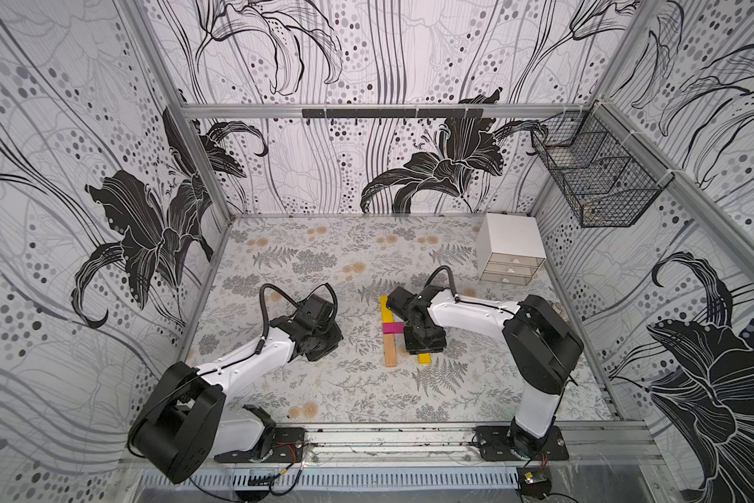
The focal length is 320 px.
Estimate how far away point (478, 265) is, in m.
1.080
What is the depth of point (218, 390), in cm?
43.9
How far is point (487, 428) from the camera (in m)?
0.769
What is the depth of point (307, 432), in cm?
78.6
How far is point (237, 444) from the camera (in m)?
0.585
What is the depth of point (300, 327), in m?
0.637
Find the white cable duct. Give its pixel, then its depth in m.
(378, 477), 0.715 m
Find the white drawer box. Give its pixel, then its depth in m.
(512, 253), 0.922 m
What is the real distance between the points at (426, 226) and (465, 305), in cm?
64.5
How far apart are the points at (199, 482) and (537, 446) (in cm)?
72.5
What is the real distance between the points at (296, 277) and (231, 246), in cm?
28.2
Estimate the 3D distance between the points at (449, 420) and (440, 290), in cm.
35.6
